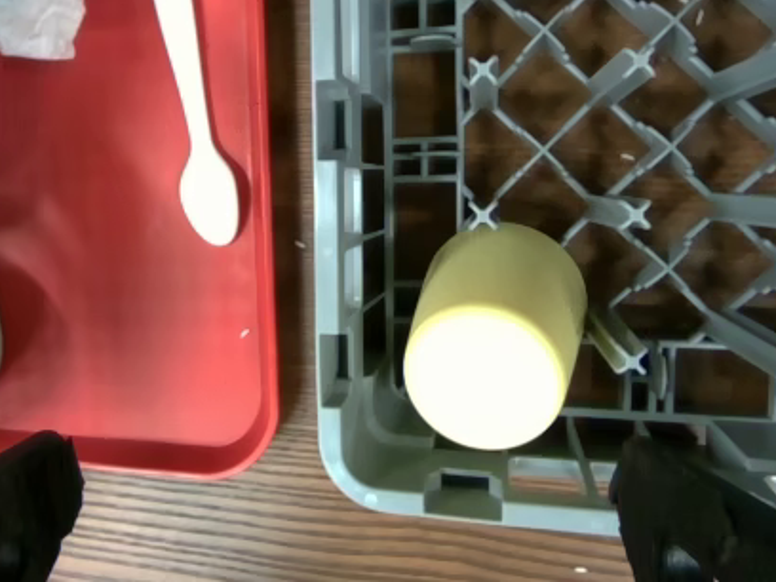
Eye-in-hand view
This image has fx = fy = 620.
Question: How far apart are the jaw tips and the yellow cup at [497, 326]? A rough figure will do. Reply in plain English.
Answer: The distance from the fingertips to the yellow cup at [497, 326] is 115 mm.

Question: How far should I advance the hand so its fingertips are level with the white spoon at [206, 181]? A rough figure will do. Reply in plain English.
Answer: Ignoring sideways offset, the white spoon at [206, 181] is ahead of the fingertips along the approach axis by 248 mm.

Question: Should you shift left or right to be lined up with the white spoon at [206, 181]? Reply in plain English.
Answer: In the photo, the white spoon at [206, 181] is found to the left of the gripper.

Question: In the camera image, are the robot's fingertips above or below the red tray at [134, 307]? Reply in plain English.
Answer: In the camera image, the robot's fingertips are below the red tray at [134, 307].

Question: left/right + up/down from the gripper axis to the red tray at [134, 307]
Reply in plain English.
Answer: Aligning the claw with the red tray at [134, 307] in the end effector's frame takes 125 mm left and 118 mm down.

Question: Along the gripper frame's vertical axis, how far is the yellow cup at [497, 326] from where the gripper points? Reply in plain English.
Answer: In the end effector's frame, the vertical correction needed to align with the yellow cup at [497, 326] is 37 mm down.

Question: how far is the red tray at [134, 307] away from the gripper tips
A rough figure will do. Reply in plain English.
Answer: The distance from the fingertips to the red tray at [134, 307] is 297 mm.

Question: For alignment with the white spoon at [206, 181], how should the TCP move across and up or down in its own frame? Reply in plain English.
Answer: To center the white spoon at [206, 181] on the tool axis, the gripper moves 76 mm left and 41 mm down.

